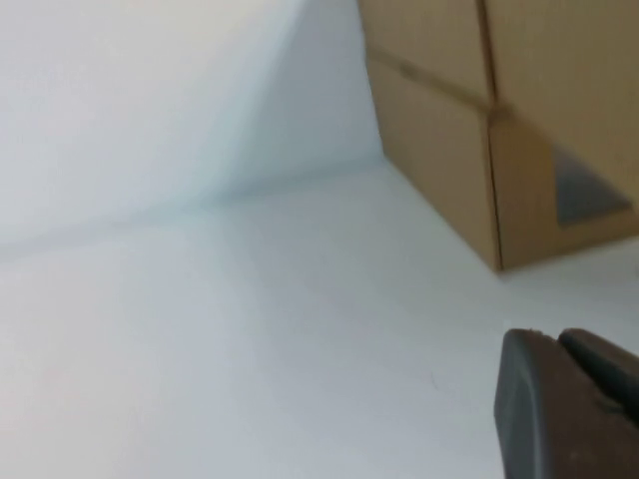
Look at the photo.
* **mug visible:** no
* **point 446,225 observed depth (centimeters):** 59.5
* **viewer distance to point 446,79 (centimeters):** 46.9
* **pixel of the box:** 459,120
